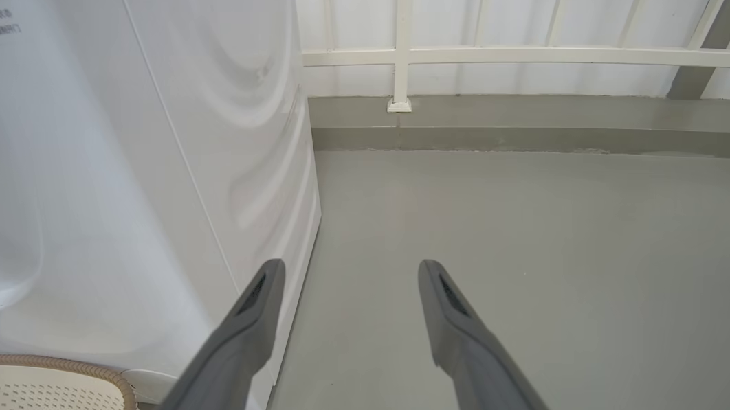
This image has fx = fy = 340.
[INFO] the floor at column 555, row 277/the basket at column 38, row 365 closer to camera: The basket.
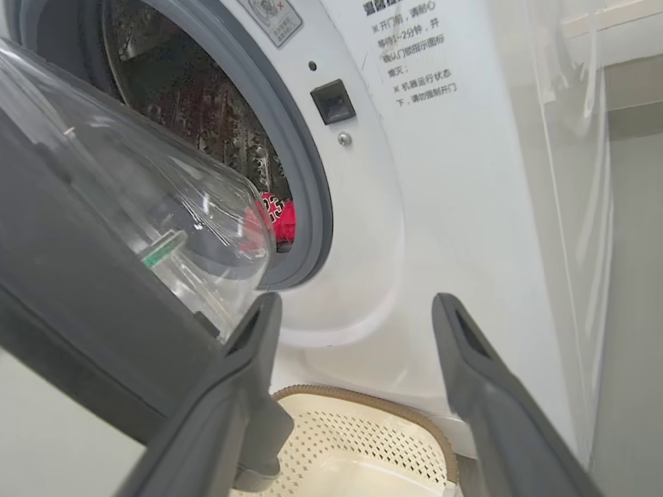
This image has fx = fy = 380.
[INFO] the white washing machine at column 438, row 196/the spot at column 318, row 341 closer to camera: The white washing machine at column 438, row 196.
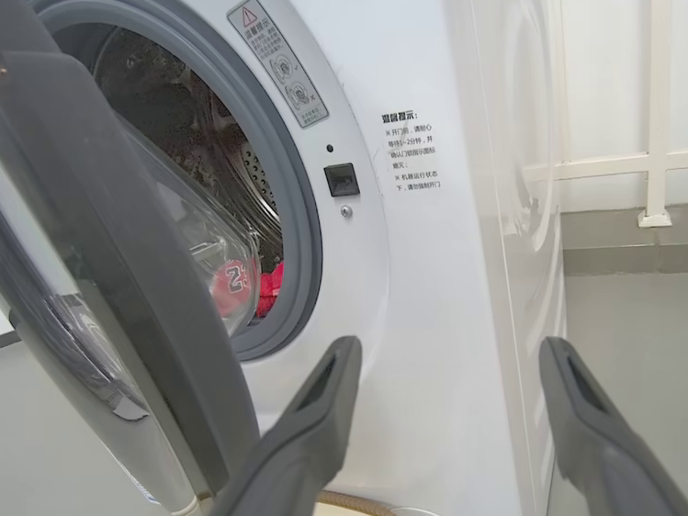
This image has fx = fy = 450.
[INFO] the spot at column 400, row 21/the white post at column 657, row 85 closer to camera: The spot at column 400, row 21.
